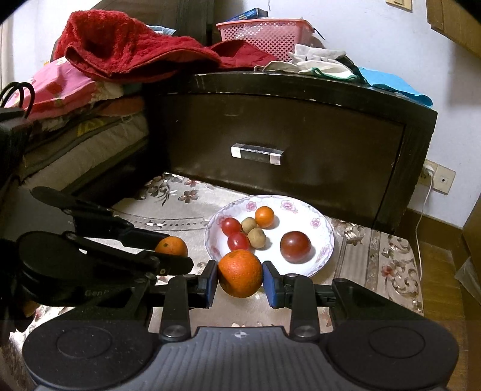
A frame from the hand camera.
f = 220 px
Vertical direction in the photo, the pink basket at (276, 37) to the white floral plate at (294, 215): down.
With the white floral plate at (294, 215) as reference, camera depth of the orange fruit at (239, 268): closer.
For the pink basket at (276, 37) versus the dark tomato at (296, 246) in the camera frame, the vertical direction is up.
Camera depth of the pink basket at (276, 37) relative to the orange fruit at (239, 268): farther.
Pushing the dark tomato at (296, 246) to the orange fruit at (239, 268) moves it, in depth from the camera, closer
